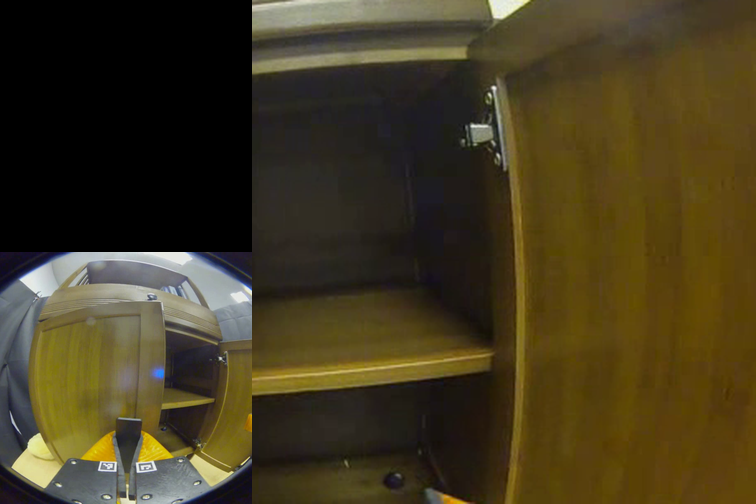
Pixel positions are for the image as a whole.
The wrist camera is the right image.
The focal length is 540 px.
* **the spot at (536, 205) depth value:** 259 mm
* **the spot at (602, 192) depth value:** 213 mm
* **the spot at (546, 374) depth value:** 266 mm
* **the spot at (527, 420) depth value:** 285 mm
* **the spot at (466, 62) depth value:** 282 mm
